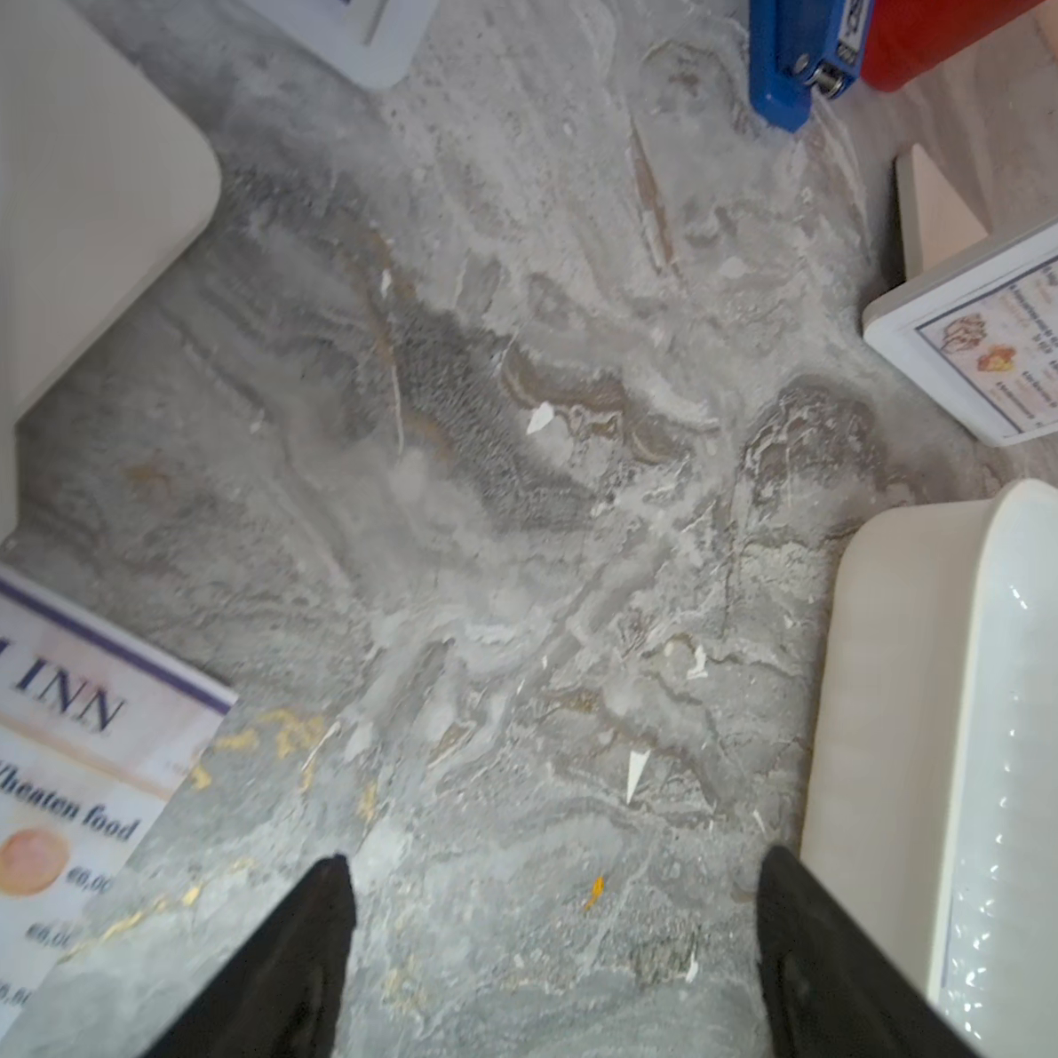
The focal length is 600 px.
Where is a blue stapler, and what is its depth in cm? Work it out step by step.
Location: (808, 27)
Edge pixels: (749, 61), (860, 61)
Size in pixels = 860 - 749 = 111 px
Physical size ≈ 4.2 cm
Depth = focal length · physical size / size in pixels = 600 · 4.2 / 111 = 22.7 cm
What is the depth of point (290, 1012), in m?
0.07
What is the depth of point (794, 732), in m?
0.28
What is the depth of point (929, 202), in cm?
31.5
